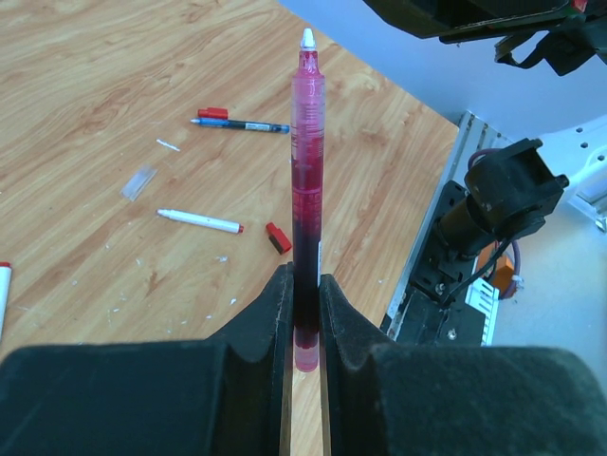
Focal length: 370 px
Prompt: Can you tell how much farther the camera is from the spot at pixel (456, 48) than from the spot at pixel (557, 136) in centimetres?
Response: 25.1 centimeters

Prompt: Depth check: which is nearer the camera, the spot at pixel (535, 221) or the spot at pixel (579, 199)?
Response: the spot at pixel (535, 221)

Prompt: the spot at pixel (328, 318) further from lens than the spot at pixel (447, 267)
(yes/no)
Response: no

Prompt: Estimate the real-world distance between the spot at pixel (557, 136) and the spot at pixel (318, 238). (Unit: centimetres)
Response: 34.9 centimeters

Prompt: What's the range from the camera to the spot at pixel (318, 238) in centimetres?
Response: 12.1 centimeters

